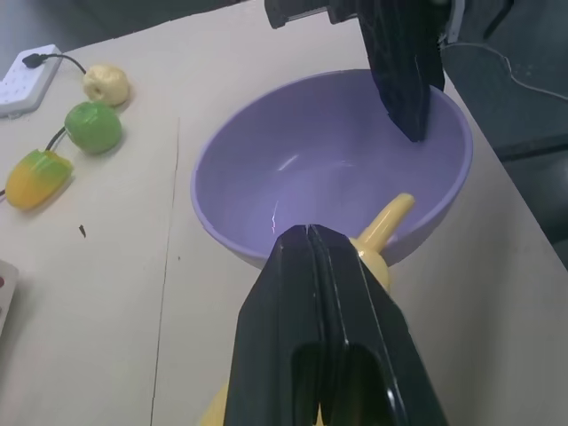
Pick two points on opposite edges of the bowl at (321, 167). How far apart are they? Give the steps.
Real size ≈ 13.2 cm
Opposite edges: (193, 170), (470, 165)
Size in the image = √((470 − 193)² + (170 − 165)²) = 277 px
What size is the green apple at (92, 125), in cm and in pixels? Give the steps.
Real size ≈ 6.9 cm
Opposite edges: (81, 103), (105, 150)
Size in the image = √((105 − 81)² + (150 − 103)²) = 53 px
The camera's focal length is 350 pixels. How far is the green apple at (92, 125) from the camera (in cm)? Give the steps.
Depth = focal length × real size ÷ size in the image = 350 × 6.9 ÷ 53 = 45.6 cm
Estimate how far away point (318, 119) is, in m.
0.222
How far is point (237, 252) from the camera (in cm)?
14.6
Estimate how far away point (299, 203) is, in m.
0.214
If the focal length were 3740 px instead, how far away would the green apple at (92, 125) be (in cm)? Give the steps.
Depth = focal length × real size ÷ size in the image = 3740 × 6.9 ÷ 53 = 486.9 cm
